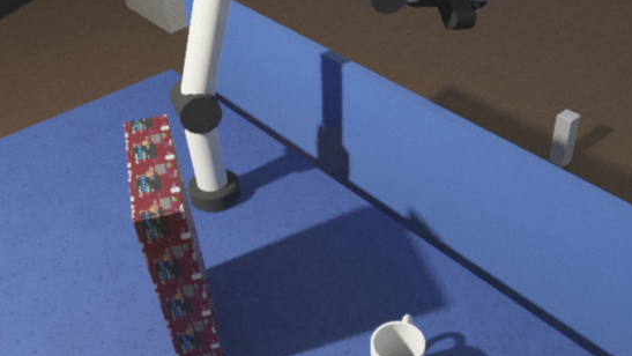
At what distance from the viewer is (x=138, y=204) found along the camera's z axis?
76.0 centimetres

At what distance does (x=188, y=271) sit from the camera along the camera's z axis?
2.624 feet

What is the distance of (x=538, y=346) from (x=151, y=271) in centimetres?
53.0

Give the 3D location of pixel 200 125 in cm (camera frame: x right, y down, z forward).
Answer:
(-18.2, -8.3, 109.7)

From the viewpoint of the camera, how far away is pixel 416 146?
1.13 metres

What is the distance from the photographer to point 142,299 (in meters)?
1.05

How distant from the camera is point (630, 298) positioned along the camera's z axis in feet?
2.97

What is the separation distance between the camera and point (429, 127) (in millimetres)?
1083

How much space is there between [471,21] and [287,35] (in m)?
0.36

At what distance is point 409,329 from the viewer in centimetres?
86.5

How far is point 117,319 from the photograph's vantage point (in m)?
1.03

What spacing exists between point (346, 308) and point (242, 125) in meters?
0.54

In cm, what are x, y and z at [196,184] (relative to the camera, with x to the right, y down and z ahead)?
(-20.7, 1.1, 121.2)

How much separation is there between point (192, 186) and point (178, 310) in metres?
0.40
